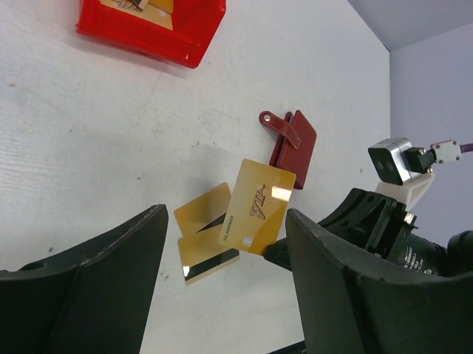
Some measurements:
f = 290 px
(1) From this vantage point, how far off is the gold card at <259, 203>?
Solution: It's about 27 centimeters away.
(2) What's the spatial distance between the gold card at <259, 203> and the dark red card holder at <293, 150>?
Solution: ~19 centimeters
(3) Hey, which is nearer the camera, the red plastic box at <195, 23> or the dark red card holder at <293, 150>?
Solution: That would be the red plastic box.
